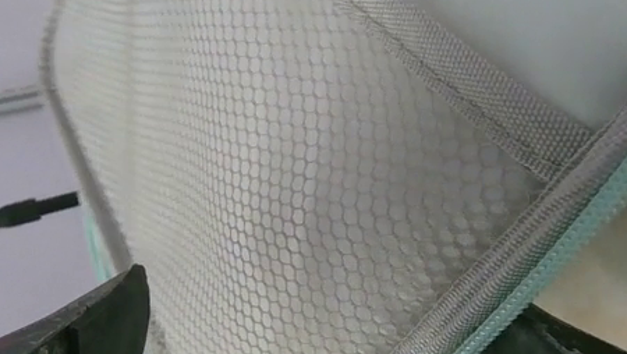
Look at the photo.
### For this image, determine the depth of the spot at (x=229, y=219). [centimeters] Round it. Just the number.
18

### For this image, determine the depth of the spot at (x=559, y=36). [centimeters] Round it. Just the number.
13

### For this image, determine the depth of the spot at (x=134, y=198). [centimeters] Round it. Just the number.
23

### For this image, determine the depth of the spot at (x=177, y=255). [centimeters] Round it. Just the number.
20

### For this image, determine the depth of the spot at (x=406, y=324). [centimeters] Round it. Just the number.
13

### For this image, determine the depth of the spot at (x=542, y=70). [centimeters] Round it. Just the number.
13

